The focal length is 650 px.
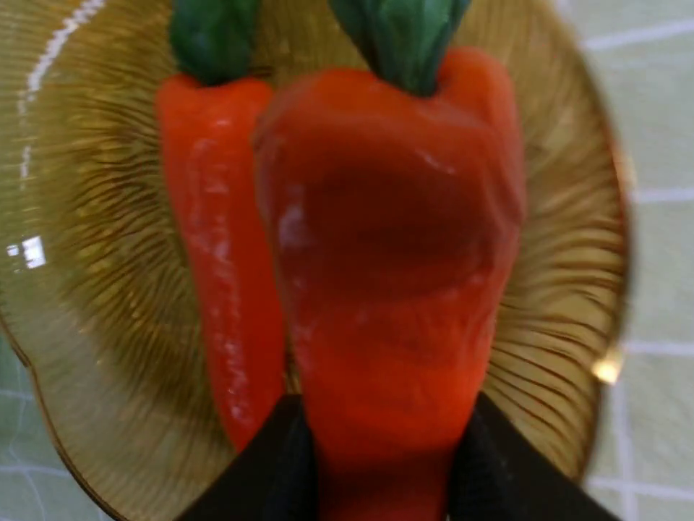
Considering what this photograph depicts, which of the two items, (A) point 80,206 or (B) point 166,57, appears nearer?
(B) point 166,57

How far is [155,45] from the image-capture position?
23.0 centimetres

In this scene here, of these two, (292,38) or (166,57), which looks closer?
(292,38)

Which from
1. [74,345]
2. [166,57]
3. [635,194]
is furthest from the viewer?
[74,345]

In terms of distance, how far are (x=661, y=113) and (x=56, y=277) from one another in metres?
0.22

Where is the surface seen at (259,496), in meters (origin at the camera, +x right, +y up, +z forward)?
(-0.011, -0.029, 0.082)

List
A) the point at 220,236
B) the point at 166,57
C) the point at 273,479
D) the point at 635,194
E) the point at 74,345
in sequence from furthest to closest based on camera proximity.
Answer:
the point at 74,345
the point at 166,57
the point at 220,236
the point at 635,194
the point at 273,479

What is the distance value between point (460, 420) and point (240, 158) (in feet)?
0.37

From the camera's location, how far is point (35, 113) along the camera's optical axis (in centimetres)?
24.4

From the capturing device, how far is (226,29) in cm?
20.3

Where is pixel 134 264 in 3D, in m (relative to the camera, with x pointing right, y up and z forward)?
(-0.084, -0.002, 0.260)

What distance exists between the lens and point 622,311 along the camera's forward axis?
0.534ft

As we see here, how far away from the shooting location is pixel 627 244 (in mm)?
167

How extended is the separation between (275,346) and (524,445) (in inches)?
4.92

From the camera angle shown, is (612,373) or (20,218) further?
(20,218)

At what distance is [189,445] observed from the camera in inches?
9.71

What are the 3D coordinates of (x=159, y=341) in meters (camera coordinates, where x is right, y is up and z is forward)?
(-0.073, -0.032, 0.258)

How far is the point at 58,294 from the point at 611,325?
203 millimetres

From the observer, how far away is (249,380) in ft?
0.69

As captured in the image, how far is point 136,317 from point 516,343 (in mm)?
153

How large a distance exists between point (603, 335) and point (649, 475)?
4.6 cm

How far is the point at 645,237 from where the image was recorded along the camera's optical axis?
16.7 centimetres

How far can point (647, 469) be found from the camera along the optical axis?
174 millimetres
